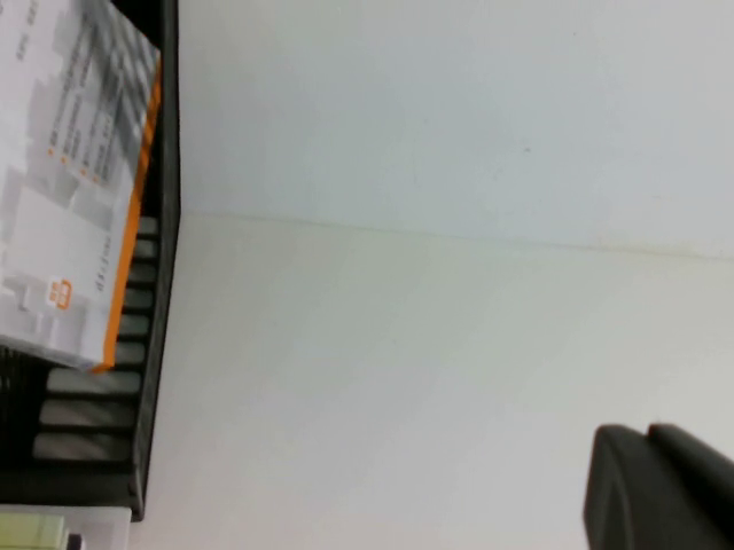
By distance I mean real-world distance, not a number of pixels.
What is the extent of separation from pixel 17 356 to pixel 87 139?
0.496 feet

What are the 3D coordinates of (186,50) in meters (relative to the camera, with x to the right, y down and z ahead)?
(-0.120, -0.161, 0.471)

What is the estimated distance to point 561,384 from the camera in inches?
22.90

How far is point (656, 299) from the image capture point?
656 millimetres

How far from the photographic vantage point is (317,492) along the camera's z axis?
1.598 feet

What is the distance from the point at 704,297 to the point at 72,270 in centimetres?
56.6

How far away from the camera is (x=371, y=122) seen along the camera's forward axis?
52.5 cm

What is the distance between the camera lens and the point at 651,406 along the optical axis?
58.9 cm

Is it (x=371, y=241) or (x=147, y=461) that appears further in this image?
(x=371, y=241)

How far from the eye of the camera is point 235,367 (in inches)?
20.64

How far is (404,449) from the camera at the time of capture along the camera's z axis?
20.43 inches

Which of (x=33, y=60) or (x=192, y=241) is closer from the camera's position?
(x=33, y=60)

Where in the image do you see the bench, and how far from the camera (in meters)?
(436, 366), 0.564 meters

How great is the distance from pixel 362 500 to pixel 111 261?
23.5cm

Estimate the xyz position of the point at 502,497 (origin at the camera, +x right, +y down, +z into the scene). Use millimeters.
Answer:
(102, 154, 516)

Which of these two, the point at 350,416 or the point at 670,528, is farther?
the point at 350,416

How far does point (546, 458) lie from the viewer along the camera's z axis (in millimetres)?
541

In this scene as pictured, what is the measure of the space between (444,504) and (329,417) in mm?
104
